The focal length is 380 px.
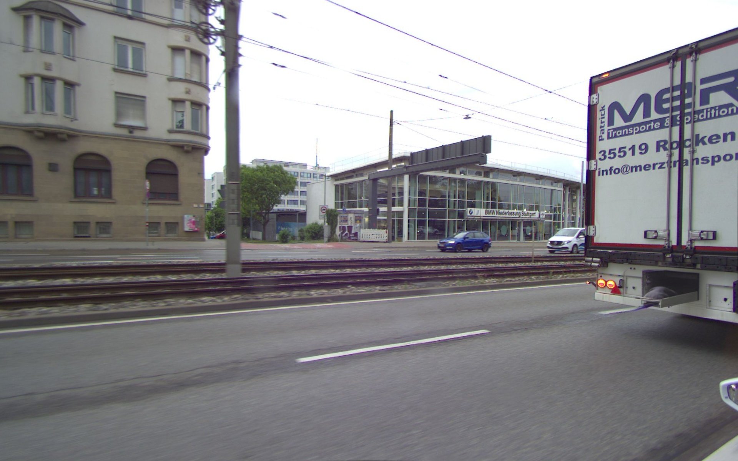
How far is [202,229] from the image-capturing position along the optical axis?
84.5 ft

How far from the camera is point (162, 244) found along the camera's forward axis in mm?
21694

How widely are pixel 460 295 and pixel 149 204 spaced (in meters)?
22.5

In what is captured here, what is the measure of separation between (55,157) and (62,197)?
2.18 m

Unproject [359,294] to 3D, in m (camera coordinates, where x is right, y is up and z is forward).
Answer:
(-0.28, -1.31, 8.45)

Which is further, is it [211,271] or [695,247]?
[211,271]

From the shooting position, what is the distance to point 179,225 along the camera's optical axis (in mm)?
24962

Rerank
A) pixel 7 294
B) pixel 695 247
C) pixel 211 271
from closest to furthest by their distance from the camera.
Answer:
pixel 695 247, pixel 7 294, pixel 211 271

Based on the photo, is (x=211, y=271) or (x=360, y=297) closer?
(x=360, y=297)

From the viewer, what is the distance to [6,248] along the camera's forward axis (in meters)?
17.3

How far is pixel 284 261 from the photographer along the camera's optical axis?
42.0 feet

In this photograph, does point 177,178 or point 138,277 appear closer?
point 138,277

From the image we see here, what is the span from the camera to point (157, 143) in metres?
24.1

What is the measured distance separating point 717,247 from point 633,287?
106 cm

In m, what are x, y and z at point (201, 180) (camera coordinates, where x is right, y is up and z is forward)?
(-11.51, 3.41, 25.50)

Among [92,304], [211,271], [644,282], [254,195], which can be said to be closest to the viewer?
[644,282]

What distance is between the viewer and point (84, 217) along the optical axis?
22.4m

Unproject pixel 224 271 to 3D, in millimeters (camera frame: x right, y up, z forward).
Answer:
(-4043, -1008, 10402)

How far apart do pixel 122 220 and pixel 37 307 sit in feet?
65.7

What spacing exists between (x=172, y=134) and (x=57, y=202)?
23.9 ft

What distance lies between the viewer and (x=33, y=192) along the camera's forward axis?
831 inches

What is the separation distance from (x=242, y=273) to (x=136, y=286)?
2.40 metres

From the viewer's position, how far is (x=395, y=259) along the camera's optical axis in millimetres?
14634
